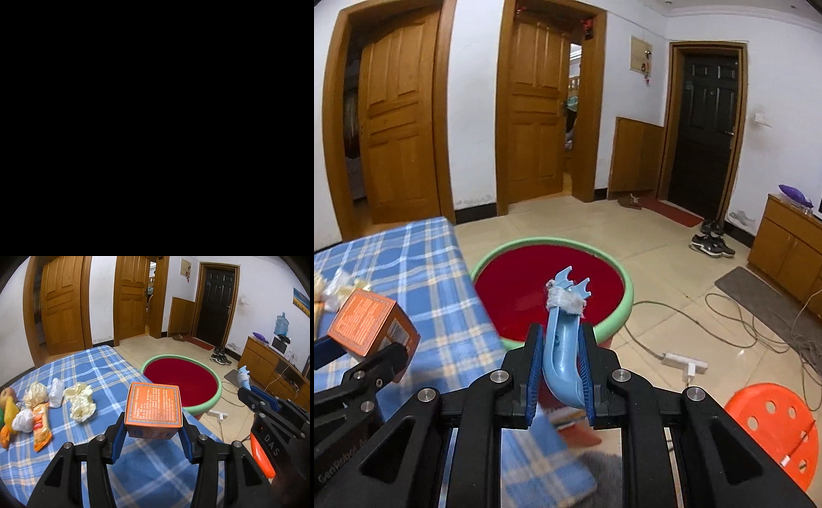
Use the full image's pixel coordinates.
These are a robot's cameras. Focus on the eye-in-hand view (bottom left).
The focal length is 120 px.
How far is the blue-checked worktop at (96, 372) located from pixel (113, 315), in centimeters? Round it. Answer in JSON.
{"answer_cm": 160}
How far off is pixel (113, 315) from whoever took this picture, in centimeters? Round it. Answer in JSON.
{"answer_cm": 147}
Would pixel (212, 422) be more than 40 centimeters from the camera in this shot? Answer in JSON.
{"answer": true}
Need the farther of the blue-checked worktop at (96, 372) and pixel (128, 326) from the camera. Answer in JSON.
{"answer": "pixel (128, 326)"}
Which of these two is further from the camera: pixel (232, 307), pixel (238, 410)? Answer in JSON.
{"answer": "pixel (232, 307)"}
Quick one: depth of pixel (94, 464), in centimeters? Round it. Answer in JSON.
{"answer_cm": 5}
